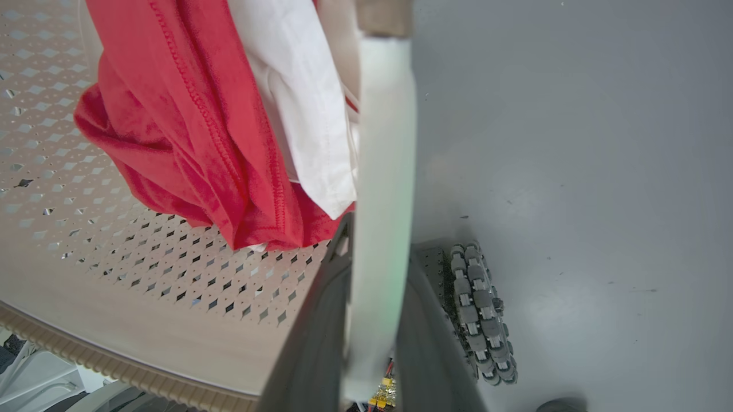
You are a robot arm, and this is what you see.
[INFO] 3D dist the surface at [109, 142] to the surface at [116, 55]: 2.6 in
[INFO] 3D dist the surface at [281, 153] to the surface at [196, 138]: 1.7 in
[INFO] real distance the surface at [213, 309] to the surface at [284, 84]: 5.8 in
